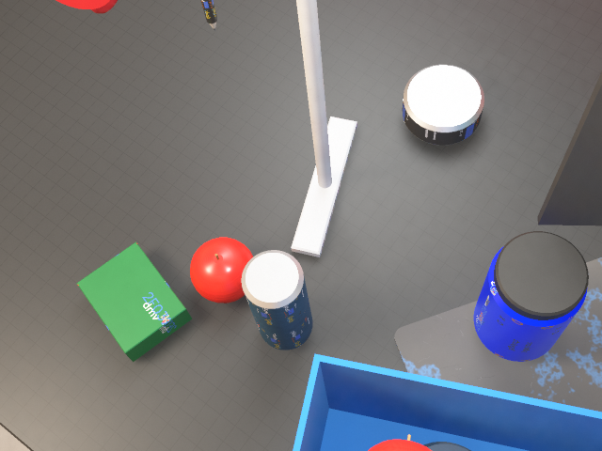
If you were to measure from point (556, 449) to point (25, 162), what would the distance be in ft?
2.04

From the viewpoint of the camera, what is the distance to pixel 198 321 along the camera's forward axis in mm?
824

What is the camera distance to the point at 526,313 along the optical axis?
0.67 metres

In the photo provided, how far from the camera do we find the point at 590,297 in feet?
2.63

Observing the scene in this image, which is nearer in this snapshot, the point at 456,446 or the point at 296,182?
the point at 456,446

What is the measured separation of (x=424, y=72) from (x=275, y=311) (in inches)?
13.40

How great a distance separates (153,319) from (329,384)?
20.3cm

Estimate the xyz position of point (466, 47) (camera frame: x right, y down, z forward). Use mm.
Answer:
(187, -202, 936)

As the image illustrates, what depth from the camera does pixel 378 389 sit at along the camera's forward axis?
2.167 ft

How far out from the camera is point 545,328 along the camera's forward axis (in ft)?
2.23

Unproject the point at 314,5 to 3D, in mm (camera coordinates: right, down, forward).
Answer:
(10, -160, 601)

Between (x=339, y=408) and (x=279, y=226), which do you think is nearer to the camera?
(x=339, y=408)

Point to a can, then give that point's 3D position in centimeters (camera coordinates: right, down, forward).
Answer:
(278, 299), at (-1.8, 6.1, 68.5)

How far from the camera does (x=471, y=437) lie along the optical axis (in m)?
0.75

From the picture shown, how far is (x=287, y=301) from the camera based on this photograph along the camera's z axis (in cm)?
68.6

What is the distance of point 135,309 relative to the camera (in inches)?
31.49

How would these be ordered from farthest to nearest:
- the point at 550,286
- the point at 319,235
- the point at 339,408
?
the point at 319,235 → the point at 339,408 → the point at 550,286

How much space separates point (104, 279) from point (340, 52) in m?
0.37
